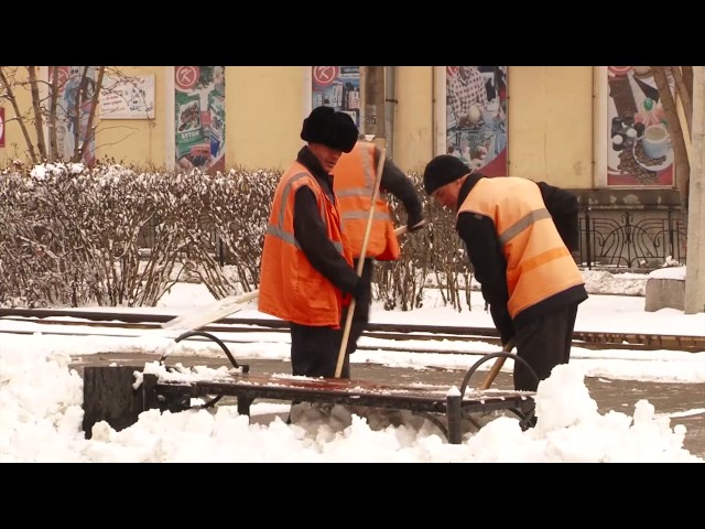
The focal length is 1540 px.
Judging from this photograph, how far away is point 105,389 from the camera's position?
738cm

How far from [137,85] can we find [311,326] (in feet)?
78.4

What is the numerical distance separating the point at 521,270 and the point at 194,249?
1117 cm

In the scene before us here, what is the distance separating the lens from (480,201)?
7.20 m

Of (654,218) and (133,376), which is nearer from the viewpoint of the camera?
(133,376)

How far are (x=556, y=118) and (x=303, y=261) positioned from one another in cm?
2084

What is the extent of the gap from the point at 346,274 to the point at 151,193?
10819 millimetres

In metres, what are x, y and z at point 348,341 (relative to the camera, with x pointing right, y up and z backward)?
(-0.02, -0.40, -8.02)

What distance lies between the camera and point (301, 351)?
25.5ft

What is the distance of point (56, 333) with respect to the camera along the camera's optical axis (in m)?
15.1

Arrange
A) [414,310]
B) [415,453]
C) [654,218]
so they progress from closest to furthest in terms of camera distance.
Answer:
1. [415,453]
2. [414,310]
3. [654,218]

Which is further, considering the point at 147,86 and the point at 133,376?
the point at 147,86

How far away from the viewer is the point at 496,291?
24.0 feet

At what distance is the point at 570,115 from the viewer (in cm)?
2769

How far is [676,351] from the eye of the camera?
13617mm

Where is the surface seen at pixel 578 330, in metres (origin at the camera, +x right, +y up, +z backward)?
(2.19, -0.64, -14.91)

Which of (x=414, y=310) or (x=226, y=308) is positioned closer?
(x=226, y=308)

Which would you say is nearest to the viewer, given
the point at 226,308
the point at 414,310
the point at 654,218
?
the point at 226,308

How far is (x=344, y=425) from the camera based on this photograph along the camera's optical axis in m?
7.05

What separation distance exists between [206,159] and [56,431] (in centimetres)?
2377

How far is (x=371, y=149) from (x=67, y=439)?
8.13 feet

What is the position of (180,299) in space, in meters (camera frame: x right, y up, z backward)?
(-2.21, -0.44, -19.70)

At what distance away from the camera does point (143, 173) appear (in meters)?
18.5
